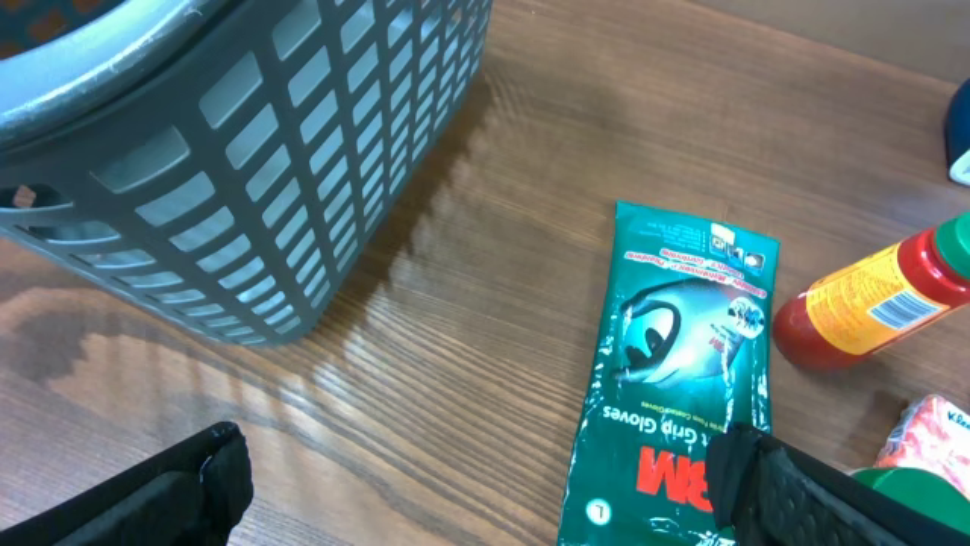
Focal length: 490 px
How far forward until the jaws are level with the teal packet, in centimetres? Format: JSON Answer: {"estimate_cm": 21.5}
How far ahead of your fingertips is the green cap @ [948, 234], counting only the way the gripper faces, in centimetres? Format: JSON Answer: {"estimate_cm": 18.0}
What's the distance to the grey plastic basket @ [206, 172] from the camera position, in centimetres? Format: JSON Answer: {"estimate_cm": 16.7}
The gripper needs to line up with the grey plastic basket; what side-to-side move does that take, in centimetres? Format: JSON Count right as positive. Answer: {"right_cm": -9.5}
